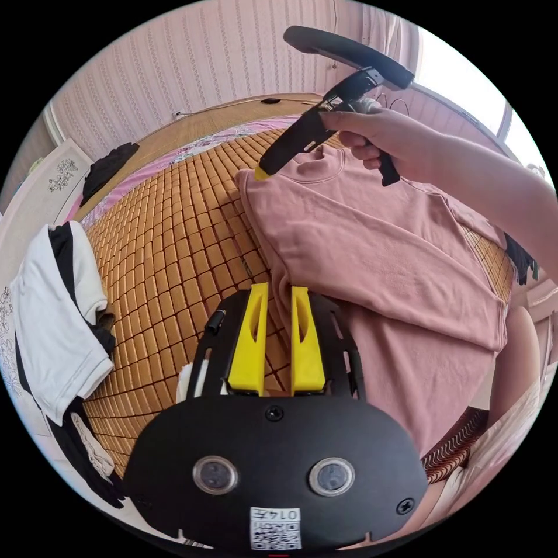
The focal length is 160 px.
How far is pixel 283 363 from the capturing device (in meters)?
0.167

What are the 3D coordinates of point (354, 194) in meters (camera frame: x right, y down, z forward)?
(0.141, -0.159, 0.266)

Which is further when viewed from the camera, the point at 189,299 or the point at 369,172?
the point at 369,172

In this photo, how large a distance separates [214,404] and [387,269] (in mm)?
236

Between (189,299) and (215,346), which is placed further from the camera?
(189,299)

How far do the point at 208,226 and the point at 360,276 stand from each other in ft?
0.789

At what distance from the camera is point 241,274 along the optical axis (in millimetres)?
214

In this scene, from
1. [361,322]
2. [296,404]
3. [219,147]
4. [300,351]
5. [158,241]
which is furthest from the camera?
[219,147]

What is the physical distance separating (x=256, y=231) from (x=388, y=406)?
0.959 feet

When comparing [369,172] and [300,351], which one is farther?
[369,172]

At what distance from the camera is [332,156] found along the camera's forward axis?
28.4 cm

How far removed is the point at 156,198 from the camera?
0.303 metres

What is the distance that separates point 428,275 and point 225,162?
481mm

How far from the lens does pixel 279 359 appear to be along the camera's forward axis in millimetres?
169

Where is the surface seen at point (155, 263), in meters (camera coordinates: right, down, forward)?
(-0.202, -0.026, 0.225)

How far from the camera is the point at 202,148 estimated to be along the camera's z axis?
404 mm

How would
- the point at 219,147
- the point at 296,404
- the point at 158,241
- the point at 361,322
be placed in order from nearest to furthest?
1. the point at 296,404
2. the point at 361,322
3. the point at 158,241
4. the point at 219,147

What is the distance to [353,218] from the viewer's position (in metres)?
0.227

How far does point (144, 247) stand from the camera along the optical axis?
24.5 cm

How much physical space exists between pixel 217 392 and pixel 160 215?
0.355 metres

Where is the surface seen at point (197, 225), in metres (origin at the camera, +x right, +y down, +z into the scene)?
(-0.138, -0.091, 0.254)

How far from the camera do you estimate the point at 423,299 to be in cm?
17.8

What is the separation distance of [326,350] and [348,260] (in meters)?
0.153
